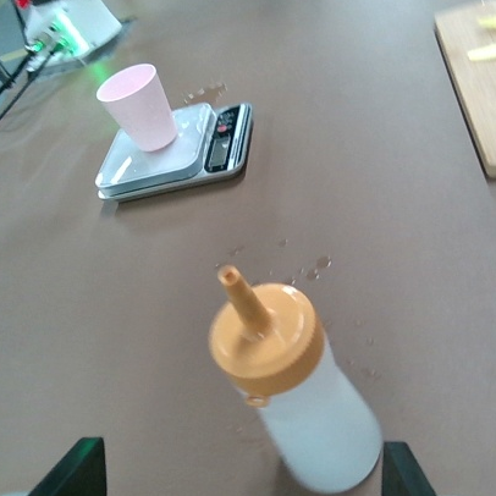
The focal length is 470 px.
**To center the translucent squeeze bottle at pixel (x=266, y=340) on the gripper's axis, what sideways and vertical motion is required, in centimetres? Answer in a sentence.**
Move 0.6 cm to the right and 2.6 cm up.

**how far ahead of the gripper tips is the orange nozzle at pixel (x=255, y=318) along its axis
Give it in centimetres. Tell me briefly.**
5.3 cm ahead.

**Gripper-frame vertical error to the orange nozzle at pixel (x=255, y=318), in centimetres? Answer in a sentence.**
The up/down offset of the orange nozzle at pixel (x=255, y=318) from the tool axis, in gripper coordinates, is 3.6 cm up.

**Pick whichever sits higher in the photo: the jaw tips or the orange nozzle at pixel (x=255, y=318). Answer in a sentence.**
In the photo, the orange nozzle at pixel (x=255, y=318) appears higher than the jaw tips.

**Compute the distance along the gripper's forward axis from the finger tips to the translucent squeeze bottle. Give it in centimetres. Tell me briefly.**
About 5.3 cm.

